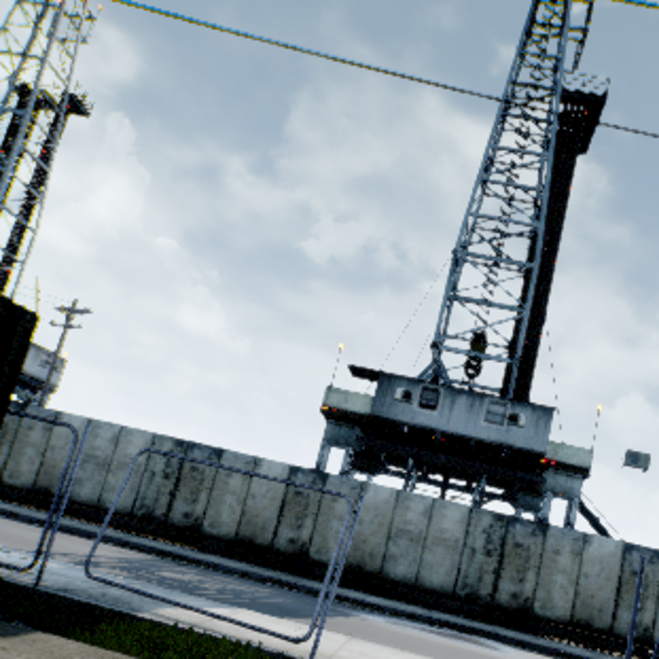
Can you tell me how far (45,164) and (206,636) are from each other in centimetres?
4581

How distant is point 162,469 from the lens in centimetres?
2307

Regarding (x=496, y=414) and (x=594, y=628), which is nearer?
(x=594, y=628)

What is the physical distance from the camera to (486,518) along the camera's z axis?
20897mm

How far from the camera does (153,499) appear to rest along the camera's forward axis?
22763 mm

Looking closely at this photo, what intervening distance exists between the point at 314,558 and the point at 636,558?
33.5ft

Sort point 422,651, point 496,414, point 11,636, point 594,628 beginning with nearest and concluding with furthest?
point 11,636, point 422,651, point 594,628, point 496,414

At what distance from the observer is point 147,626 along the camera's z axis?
7.96 meters

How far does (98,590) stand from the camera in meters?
9.71

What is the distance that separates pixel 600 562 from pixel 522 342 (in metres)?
12.2

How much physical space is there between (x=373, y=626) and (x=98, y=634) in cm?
878

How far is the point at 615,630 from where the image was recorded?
62.9 feet

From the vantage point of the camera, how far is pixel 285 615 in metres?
12.9

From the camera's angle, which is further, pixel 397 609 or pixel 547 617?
pixel 547 617

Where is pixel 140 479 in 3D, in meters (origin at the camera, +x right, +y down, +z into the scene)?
(-6.31, 5.31, 23.05)

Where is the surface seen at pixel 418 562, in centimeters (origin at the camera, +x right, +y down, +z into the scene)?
(288, 760, 2075)

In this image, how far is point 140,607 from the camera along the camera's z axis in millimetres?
9099

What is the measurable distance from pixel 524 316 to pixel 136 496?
59.8 ft

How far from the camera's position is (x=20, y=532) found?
16769mm

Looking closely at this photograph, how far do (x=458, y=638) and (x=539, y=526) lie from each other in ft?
20.3

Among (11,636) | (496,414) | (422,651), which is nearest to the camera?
(11,636)

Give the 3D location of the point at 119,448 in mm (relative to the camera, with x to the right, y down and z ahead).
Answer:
(-7109, 4298, 23548)

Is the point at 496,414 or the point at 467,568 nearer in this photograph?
the point at 467,568
